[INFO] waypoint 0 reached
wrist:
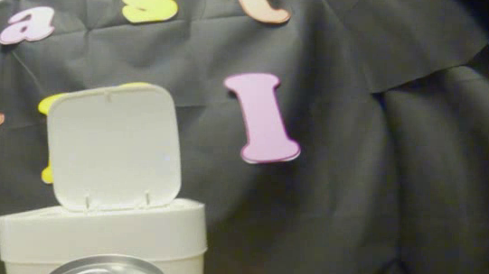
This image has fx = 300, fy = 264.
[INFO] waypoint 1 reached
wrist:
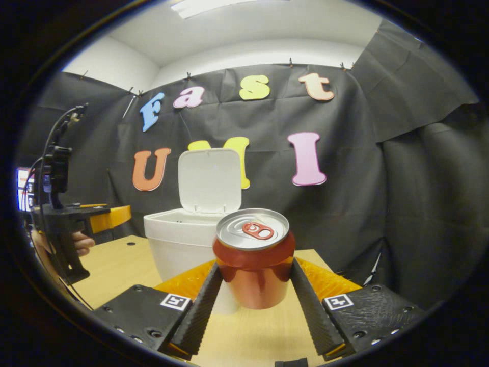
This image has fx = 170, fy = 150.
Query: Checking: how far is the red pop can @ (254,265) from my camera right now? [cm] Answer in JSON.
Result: {"result_cm": 9.3}
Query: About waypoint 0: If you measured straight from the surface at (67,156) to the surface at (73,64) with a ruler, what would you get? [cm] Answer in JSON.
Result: {"result_cm": 59.6}
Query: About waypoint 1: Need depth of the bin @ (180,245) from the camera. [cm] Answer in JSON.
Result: {"result_cm": 27.2}
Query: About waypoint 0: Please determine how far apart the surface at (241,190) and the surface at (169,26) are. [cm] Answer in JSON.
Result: {"result_cm": 64.7}
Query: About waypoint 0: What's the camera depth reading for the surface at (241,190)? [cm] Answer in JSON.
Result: {"result_cm": 76.0}
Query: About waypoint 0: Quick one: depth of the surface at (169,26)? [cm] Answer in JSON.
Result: {"result_cm": 91.4}
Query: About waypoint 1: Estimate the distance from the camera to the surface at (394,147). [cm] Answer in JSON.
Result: {"result_cm": 50.3}
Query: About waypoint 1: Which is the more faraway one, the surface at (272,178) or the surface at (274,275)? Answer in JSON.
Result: {"result": "surface at (272,178)"}
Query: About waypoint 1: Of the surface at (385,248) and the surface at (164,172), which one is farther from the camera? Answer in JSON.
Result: {"result": "surface at (164,172)"}
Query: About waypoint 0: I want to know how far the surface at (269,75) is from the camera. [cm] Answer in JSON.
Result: {"result_cm": 87.5}
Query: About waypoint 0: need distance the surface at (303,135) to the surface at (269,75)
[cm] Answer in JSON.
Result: {"result_cm": 21.7}
